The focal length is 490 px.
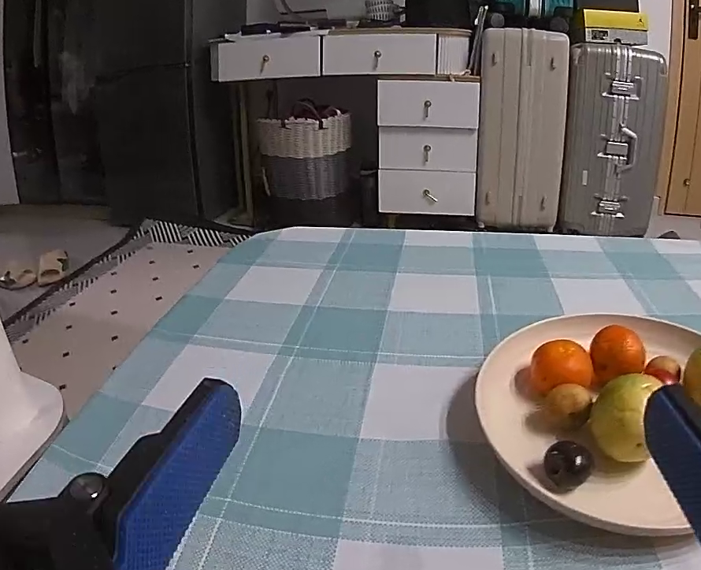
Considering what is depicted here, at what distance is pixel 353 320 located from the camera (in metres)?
0.486

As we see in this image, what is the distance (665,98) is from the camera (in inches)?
58.45

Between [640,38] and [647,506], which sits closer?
[647,506]

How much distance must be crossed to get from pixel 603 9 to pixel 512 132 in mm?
703

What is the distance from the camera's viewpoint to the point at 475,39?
1.637 metres

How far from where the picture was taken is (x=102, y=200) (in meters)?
2.636

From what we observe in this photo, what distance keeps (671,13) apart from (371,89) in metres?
1.766

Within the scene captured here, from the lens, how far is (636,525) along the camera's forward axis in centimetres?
20.8

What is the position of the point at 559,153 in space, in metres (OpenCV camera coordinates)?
(0.787, -0.500, 1.673)

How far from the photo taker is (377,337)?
454mm

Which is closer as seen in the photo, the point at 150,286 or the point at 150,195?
the point at 150,286

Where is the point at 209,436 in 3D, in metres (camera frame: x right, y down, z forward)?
(-0.034, 0.035, 0.106)

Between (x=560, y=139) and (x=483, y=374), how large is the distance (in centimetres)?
160.0

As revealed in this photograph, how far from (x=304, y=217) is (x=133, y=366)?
1692mm

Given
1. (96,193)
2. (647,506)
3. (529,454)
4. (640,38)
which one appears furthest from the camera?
(96,193)

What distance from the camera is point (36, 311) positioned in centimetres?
161.8

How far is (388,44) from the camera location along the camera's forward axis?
5.510ft

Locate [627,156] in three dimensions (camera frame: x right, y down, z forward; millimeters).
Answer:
(1058, -492, 1603)

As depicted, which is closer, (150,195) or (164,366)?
(164,366)

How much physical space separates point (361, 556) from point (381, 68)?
5.806ft

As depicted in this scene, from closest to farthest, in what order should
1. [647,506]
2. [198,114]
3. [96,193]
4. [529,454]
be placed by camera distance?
[647,506] < [529,454] < [198,114] < [96,193]

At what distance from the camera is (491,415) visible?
1.070 ft

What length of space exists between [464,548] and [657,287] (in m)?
0.423
